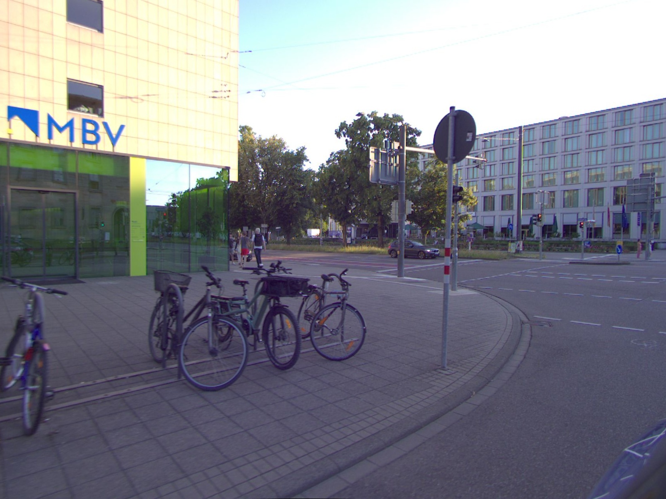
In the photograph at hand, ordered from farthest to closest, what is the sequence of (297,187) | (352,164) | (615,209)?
1. (615,209)
2. (297,187)
3. (352,164)

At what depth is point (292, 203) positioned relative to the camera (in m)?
66.0

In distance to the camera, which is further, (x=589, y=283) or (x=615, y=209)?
(x=615, y=209)

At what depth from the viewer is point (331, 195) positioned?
176 feet

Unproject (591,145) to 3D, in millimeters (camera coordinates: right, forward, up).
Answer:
(44810, 75015, 17462)

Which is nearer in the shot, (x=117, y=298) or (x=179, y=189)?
(x=117, y=298)

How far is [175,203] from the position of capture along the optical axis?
1869cm

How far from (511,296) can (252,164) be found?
61519 mm

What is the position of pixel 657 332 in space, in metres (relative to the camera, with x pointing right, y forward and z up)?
(5.22, 7.06, -1.29)

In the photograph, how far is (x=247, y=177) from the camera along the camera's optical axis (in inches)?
2647

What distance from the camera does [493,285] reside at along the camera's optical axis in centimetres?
1465

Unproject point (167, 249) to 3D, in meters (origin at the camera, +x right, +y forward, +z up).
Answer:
(-7.21, 17.50, 0.00)

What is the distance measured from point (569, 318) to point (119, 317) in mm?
8301

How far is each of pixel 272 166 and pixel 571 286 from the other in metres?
57.7

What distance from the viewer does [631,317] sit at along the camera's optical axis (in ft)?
27.9

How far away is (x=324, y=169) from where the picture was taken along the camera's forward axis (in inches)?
2104

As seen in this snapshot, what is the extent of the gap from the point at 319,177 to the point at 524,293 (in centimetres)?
4541

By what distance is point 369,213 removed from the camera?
52147 mm

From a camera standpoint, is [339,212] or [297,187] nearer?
[339,212]

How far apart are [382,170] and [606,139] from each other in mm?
73038

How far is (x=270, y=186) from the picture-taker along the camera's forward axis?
63738 millimetres

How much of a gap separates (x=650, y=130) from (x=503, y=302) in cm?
7760

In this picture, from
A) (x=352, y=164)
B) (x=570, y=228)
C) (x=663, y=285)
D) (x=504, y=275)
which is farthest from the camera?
(x=570, y=228)
